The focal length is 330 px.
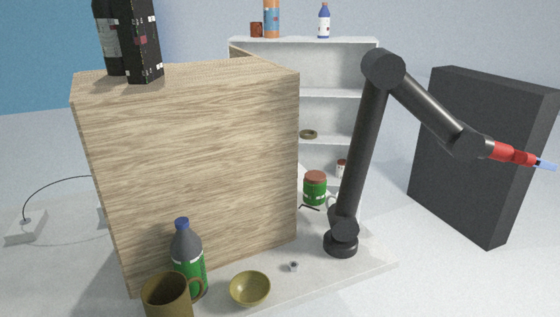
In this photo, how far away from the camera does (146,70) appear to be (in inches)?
25.34

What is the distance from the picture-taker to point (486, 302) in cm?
168.9

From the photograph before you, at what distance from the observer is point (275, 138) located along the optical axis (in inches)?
30.31

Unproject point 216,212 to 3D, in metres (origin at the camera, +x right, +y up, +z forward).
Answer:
(-0.151, -0.129, 0.778)

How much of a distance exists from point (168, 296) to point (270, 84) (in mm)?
519

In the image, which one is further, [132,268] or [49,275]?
[49,275]

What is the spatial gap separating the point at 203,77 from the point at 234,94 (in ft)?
0.269

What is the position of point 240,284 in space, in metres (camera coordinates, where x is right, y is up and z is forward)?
(-0.096, -0.301, 0.788)

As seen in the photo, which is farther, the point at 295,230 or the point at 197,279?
the point at 295,230

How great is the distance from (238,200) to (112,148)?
304 mm

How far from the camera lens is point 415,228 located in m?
2.206

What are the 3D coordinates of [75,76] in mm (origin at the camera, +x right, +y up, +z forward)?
(-442, 178, 712)

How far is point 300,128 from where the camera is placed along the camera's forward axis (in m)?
2.180

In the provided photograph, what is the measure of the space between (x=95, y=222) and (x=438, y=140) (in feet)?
3.323

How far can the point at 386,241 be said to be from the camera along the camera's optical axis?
2098mm

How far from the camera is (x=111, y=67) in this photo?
0.702 metres

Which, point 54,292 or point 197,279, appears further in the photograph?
point 54,292

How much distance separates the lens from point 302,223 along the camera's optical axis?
1013mm

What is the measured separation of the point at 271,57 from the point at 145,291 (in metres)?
1.600

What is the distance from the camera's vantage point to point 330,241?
2.919 feet

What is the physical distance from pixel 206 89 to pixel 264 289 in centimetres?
47.6
